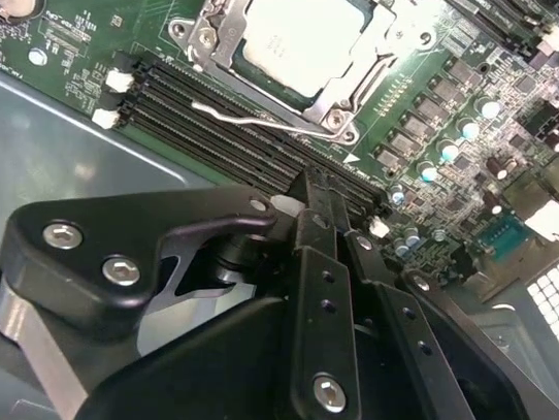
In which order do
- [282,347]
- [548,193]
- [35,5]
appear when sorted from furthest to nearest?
[548,193], [35,5], [282,347]

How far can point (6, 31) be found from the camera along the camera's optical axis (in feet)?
0.616

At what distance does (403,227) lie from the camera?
0.237m

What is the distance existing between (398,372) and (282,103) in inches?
5.78

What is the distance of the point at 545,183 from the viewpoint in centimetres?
20.4

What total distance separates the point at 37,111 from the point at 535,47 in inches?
8.76

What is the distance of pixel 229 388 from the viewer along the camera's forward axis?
6.3 centimetres

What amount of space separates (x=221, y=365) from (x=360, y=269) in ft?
0.173

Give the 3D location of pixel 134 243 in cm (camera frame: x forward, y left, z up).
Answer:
(7.7, 2.7, -0.6)

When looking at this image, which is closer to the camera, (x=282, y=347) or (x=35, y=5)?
(x=282, y=347)

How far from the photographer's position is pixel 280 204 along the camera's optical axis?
0.126m

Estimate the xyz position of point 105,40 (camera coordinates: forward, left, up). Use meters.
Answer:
(0.187, 0.079, 0.077)

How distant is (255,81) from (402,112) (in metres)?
0.073

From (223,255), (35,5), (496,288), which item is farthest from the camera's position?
(496,288)

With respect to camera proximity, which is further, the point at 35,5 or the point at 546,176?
the point at 546,176

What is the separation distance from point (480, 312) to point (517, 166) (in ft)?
0.261

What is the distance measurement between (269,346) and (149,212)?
0.037m

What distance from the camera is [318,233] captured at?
0.113m

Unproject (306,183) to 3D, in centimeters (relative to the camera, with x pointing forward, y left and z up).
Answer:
(14.3, -1.0, 0.9)

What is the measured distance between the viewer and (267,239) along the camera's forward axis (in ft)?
0.356

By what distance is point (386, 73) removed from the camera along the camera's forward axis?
0.184 metres

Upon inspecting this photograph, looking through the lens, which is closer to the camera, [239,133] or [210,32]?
[210,32]

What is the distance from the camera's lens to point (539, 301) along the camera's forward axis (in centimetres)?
19.9
